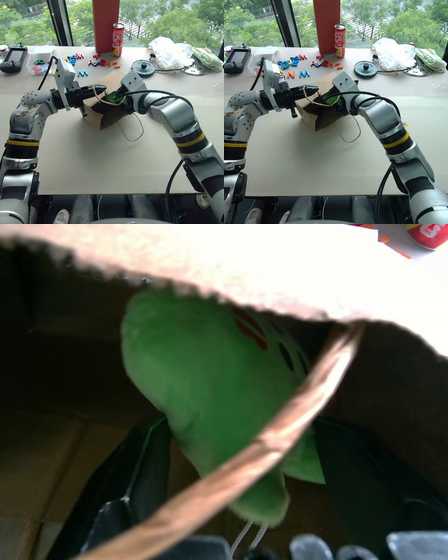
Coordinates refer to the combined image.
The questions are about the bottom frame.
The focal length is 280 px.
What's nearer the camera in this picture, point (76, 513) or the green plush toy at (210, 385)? point (76, 513)
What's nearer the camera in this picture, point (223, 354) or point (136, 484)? point (136, 484)
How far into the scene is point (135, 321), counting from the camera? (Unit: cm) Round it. 9cm
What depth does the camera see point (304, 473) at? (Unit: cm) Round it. 10cm
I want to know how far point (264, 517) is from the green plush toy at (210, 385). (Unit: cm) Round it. 5cm
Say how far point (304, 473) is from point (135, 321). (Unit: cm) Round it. 8cm
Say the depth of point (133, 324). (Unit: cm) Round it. 9cm
